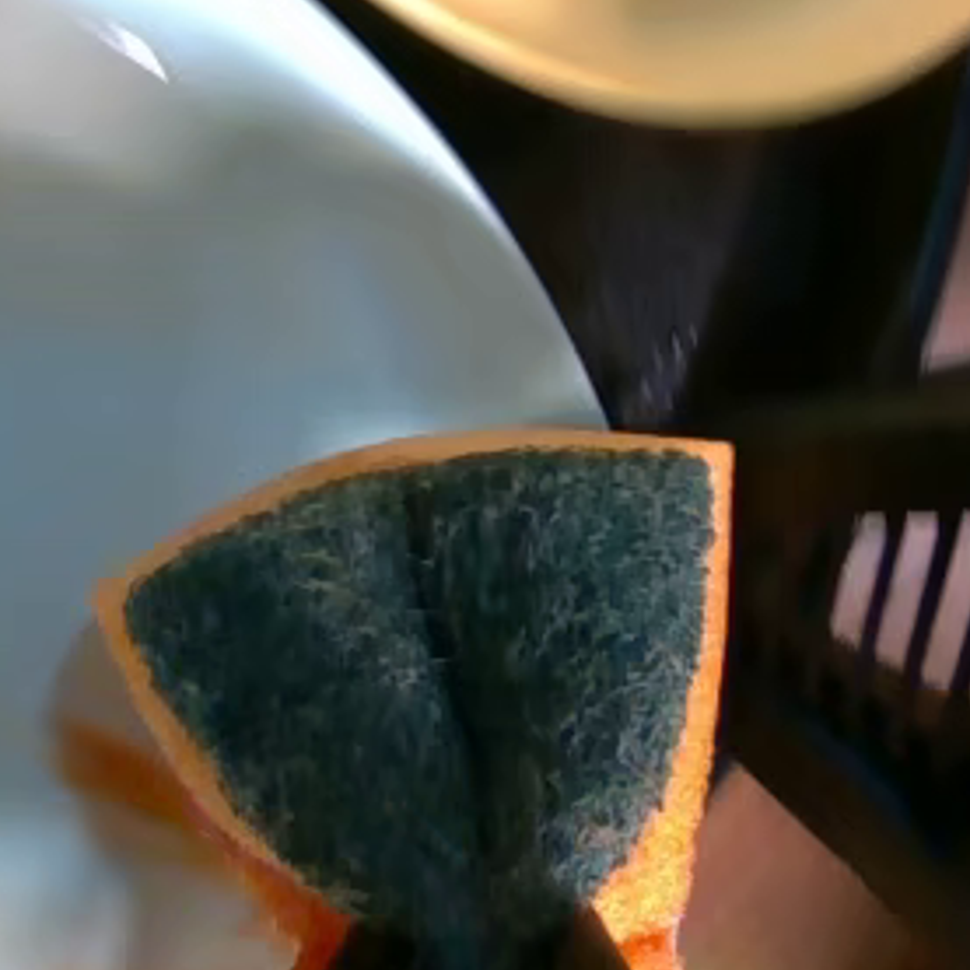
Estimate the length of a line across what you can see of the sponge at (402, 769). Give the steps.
True span ≈ 4.1 cm
Opposite edges: (177, 771), (706, 768)
Span in pixels = √((706 - 177)² + (771 - 768)²) = 529 px
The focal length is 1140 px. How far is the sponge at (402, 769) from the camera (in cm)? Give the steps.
Distance from the camera = focal length · true span / span in pixels = 1140 · 4.1 / 529 = 8.8 cm
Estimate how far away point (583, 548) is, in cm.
8.7
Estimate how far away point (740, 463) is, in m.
0.121
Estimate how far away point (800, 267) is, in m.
0.183
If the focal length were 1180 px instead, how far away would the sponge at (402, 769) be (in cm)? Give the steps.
Distance from the camera = focal length · true span / span in pixels = 1180 · 4.1 / 529 = 9.1 cm
